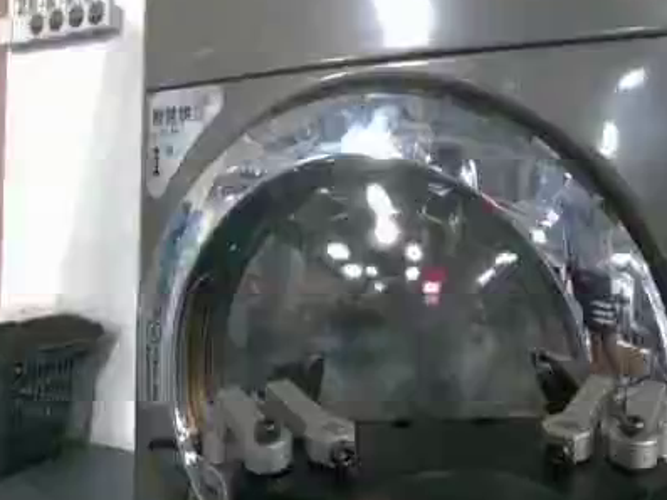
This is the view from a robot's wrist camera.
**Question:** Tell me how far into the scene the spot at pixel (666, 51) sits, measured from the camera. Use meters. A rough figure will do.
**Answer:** 0.44

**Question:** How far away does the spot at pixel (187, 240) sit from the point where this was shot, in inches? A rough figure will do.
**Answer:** 26

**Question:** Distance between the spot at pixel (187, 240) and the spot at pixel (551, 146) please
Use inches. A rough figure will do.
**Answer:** 16

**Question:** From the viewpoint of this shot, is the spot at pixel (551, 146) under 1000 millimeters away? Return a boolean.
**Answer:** True

